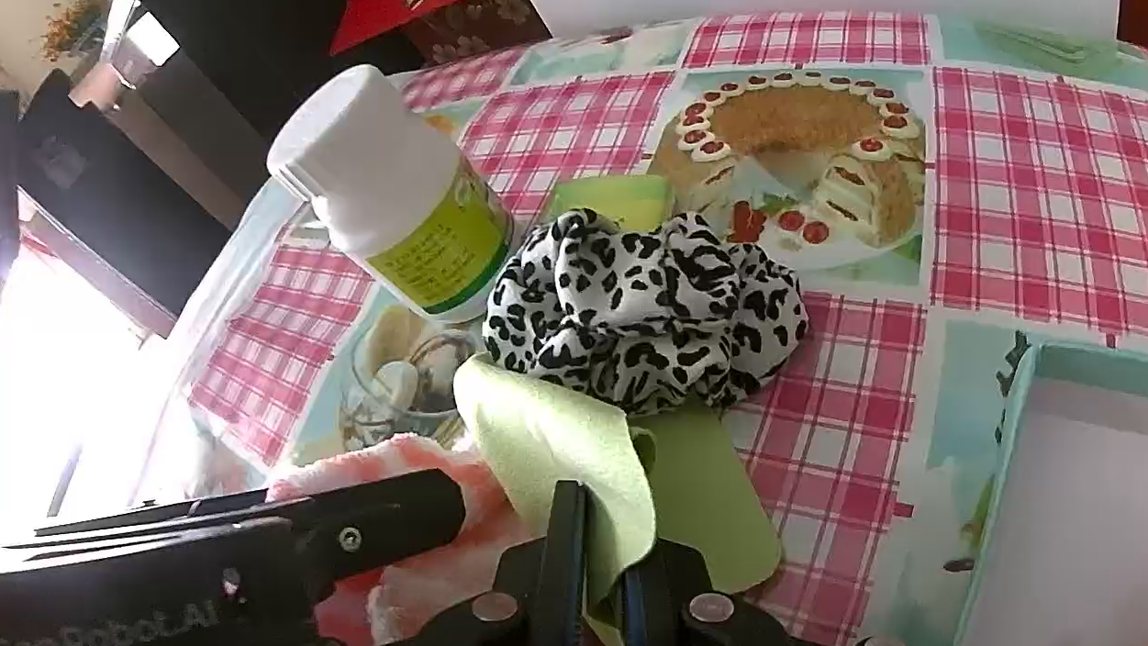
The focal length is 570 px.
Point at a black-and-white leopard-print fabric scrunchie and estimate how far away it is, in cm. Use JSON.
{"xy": [639, 307], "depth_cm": 13.2}
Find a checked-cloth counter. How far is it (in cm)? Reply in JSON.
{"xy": [1061, 179], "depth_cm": 13.9}
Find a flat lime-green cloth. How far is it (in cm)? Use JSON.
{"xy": [574, 445], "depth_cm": 11.5}
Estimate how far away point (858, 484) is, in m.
0.130
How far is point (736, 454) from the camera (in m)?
0.145
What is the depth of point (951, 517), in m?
0.114
